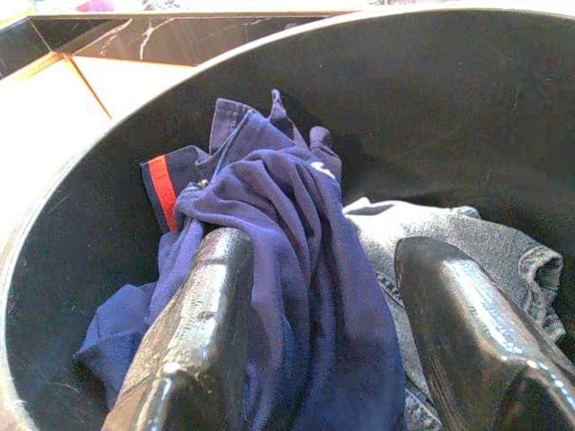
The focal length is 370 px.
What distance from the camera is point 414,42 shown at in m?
0.23

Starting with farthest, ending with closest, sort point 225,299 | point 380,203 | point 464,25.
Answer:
1. point 380,203
2. point 464,25
3. point 225,299

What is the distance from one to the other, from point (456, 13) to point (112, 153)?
21.4 centimetres

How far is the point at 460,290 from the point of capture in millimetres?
68

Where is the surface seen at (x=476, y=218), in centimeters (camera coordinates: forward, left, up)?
(26.1, -13.1, -0.3)

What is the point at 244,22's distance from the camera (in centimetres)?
52.0

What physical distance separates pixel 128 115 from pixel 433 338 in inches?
8.07

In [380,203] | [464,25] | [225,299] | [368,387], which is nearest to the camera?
[225,299]

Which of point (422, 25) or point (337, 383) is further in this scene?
point (422, 25)

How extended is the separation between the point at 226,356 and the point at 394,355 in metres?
0.10

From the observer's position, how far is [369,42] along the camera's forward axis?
0.771 feet

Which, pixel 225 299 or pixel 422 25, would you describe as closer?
pixel 225 299

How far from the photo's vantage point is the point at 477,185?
27.0cm

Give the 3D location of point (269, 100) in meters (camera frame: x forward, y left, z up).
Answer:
(0.256, 0.016, 0.080)

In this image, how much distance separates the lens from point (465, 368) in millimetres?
66

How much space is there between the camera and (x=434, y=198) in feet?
0.96

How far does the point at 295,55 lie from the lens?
24.2 cm

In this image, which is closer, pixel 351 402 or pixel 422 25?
pixel 351 402

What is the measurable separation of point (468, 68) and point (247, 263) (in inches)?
8.29

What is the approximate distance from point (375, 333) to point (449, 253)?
79 millimetres

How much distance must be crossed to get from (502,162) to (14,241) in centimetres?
28.2

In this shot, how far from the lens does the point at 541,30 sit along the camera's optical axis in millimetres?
192

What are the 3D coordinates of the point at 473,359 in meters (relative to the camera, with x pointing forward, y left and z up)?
(0.063, -0.031, -0.025)
